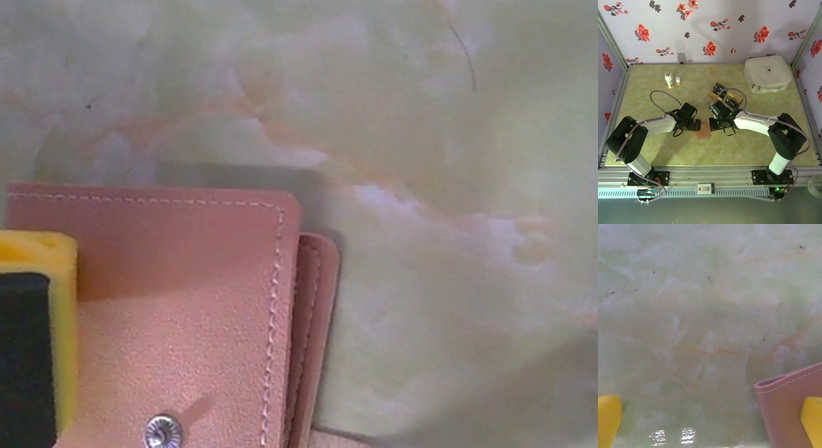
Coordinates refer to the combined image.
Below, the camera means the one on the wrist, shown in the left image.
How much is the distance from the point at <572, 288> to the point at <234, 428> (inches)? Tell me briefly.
Straight-line distance, the point at <572, 288> to the point at <234, 428>: 2.9 in.
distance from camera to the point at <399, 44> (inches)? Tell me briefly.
From where the picture was taken, the point at <399, 44> is about 5.2 in away.
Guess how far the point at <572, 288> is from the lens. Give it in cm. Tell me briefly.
The distance between the lens and the point at <572, 288> is 11.7 cm.
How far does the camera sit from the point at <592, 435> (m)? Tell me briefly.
Along the camera's viewing axis, the point at <592, 435> is 0.114 m out.
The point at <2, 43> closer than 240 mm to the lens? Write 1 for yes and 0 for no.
1
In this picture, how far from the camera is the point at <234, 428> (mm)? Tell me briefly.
In this image, the depth of the point at <234, 428> is roughly 132 mm.
